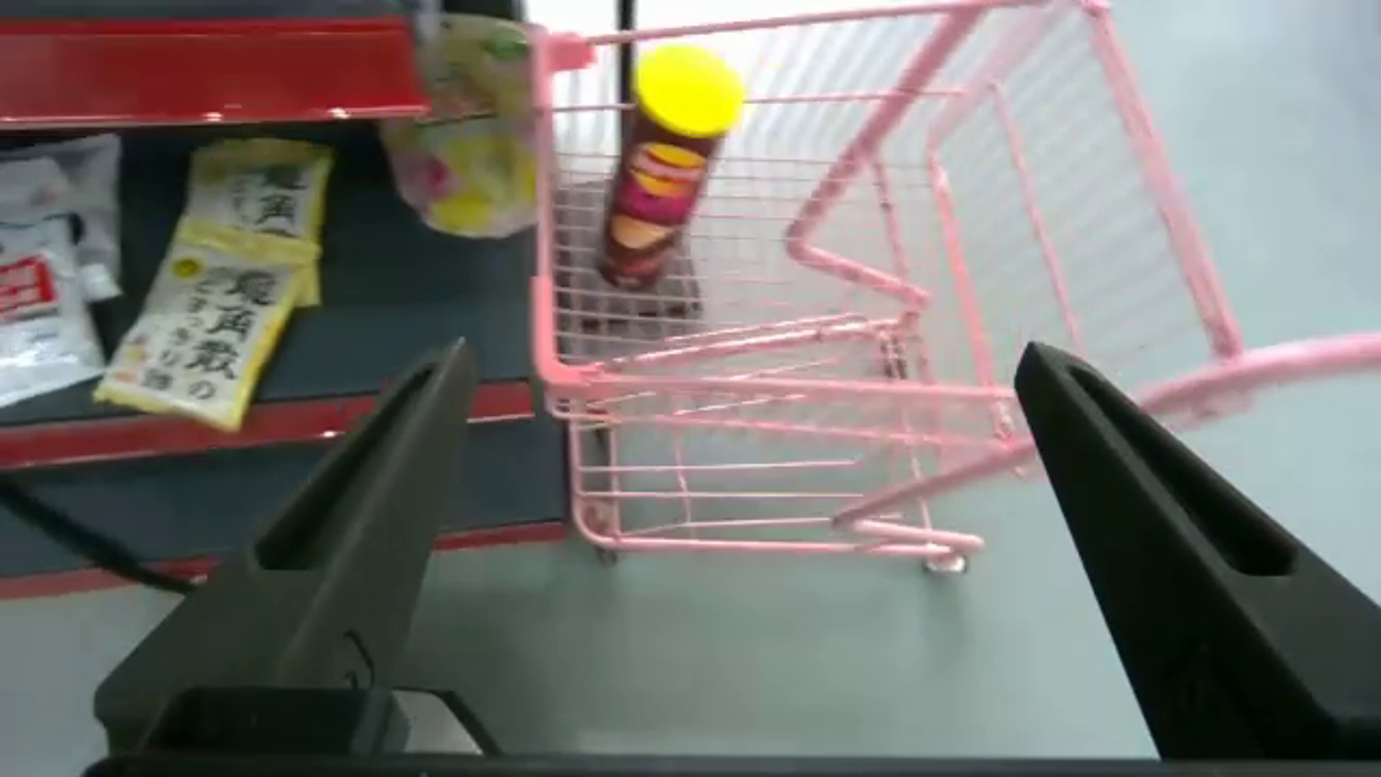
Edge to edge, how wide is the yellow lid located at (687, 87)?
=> 6.5 centimetres
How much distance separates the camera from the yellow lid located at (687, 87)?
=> 43.0 centimetres
